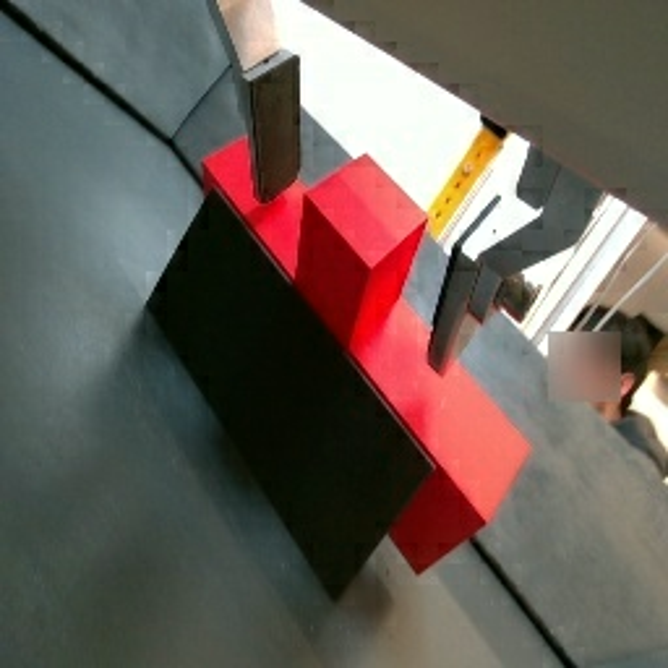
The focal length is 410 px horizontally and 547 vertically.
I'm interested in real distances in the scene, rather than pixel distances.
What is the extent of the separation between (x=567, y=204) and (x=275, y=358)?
10.0cm

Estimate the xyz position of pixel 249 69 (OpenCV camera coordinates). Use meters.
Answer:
(-0.025, -0.066, 0.133)

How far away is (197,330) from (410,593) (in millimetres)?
130

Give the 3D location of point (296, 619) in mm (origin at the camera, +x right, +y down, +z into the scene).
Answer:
(-9, 61, 117)

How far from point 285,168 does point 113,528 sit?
11.3 cm

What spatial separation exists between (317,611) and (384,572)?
0.063m

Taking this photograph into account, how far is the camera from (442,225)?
54.5 centimetres

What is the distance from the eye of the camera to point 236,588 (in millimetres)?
107

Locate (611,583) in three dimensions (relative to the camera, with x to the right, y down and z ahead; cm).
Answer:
(24.0, 15.5, 34.0)

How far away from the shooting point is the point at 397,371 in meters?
0.147

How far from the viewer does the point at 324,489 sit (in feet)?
0.465

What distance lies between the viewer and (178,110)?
48.5cm

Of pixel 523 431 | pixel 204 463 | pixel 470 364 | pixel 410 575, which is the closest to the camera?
pixel 204 463

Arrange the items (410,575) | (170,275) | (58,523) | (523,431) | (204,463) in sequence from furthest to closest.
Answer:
(523,431)
(410,575)
(170,275)
(204,463)
(58,523)

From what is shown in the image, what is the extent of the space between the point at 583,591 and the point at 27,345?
397mm

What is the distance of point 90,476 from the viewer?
3.75 inches

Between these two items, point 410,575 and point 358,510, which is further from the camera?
point 410,575

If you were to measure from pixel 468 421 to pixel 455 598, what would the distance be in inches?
4.76

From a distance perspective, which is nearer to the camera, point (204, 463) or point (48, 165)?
point (204, 463)

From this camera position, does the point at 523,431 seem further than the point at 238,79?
Yes

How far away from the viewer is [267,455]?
0.150 m

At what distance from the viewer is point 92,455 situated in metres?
0.100

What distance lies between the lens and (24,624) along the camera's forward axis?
0.066m
